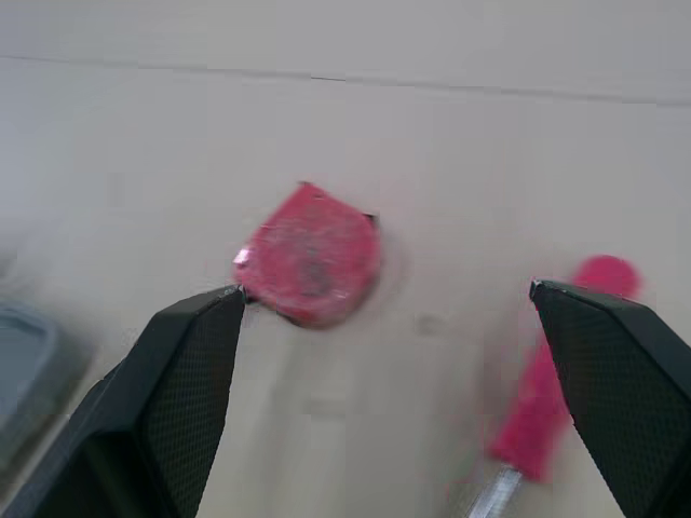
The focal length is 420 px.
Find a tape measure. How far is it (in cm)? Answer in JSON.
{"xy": [311, 255], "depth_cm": 18.5}
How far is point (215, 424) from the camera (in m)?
0.08
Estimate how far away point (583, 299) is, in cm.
8.2
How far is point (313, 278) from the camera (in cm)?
18.0
